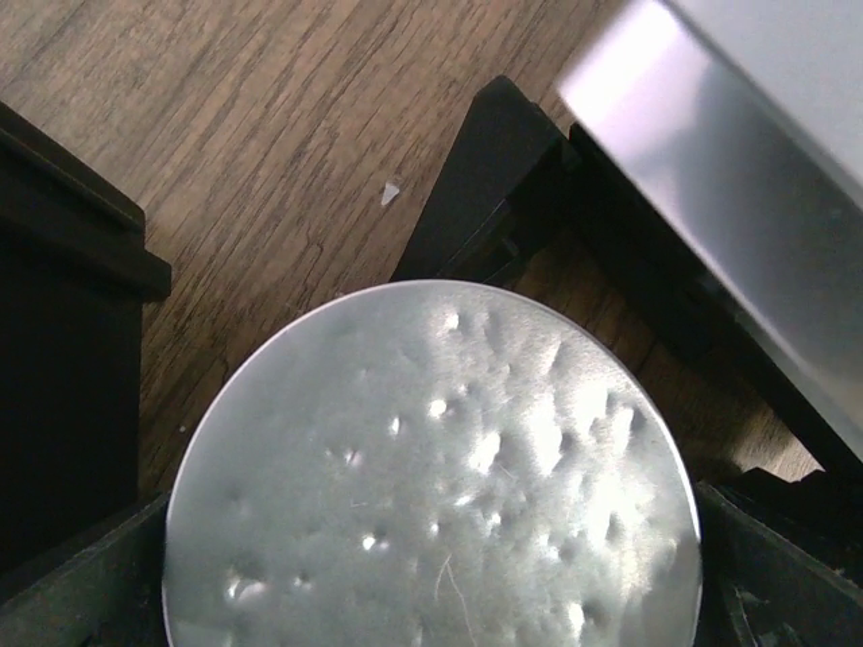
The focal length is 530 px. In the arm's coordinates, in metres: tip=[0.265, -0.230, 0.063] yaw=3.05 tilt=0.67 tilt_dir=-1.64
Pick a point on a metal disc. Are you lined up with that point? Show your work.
Metal disc: pixel (433, 468)
Spot straight below the gripper: (440, 520)
Gap right in the picture ≈ -0.001 m
Gap up in the picture ≈ 0.009 m
Picture right, in the arm's axes = (cos(yaw), sin(yaw)) = (cos(3.05), sin(3.05)) = (-0.996, 0.091)
Picture up, in the arm's axes = (-sin(yaw), cos(yaw)) = (-0.091, -0.996)
Move = gap right × picture right + gap up × picture up = -0.001 × (-0.996, 0.091) + 0.009 × (-0.091, -0.996) = (0.000, -0.009) m
New position = tip + move = (0.265, -0.230) + (0.000, -0.009) = (0.265, -0.239) m
Length of the move = √(0.000² + (-0.009)²) = 0.009 m
Lined up (within 0.02 m)? 0.009 < 0.02, so yes
